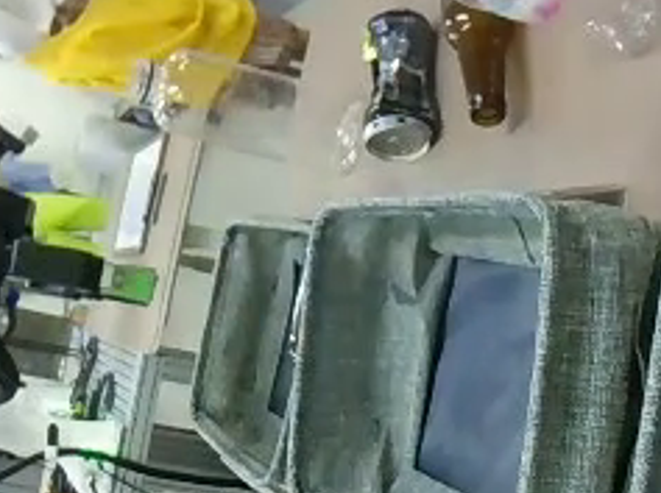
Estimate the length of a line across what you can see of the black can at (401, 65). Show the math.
Physical size ≈ 13.2 cm
Edges: (401, 9), (401, 160)
Size in pixels = 160 - 9 = 151 px
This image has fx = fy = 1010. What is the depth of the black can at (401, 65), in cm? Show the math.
Distance = focal length × physical size / size in pixels = 1010 × 13.2 / 151 = 88.3 cm
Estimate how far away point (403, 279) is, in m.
0.751
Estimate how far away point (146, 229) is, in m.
2.546
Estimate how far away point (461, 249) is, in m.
0.717
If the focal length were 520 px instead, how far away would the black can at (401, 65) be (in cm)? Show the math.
Distance = focal length × physical size / size in pixels = 520 × 13.2 / 151 = 45.5 cm
